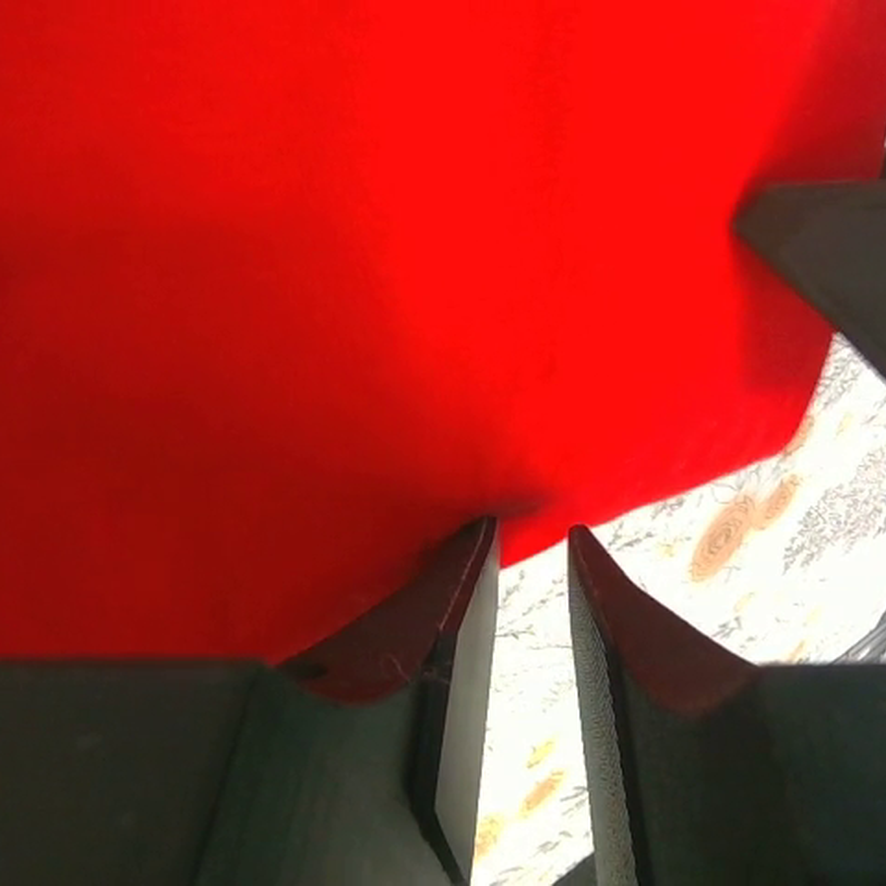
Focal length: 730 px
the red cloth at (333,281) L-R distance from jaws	0.031 meters to the left.
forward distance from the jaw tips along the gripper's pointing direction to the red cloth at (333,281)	0.014 meters.
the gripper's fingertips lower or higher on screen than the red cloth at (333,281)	Lower.
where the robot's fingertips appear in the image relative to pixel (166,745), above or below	Above.
